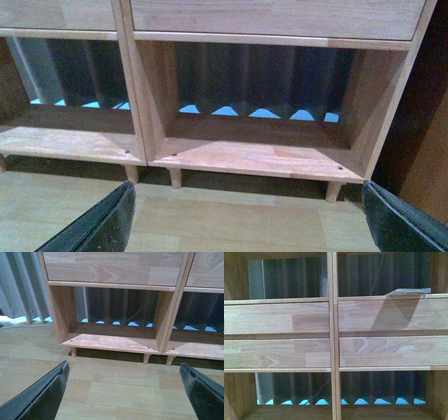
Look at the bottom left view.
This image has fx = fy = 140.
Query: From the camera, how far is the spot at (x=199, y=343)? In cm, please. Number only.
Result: 85.4
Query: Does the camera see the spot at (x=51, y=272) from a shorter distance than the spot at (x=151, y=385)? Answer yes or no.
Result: yes
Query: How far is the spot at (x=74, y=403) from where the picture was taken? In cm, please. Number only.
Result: 63.3
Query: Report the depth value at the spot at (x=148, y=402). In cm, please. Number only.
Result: 64.8
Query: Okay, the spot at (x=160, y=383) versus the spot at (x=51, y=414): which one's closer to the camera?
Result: spot at (x=51, y=414)
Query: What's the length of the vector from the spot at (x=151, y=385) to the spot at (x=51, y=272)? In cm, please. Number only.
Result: 71.8
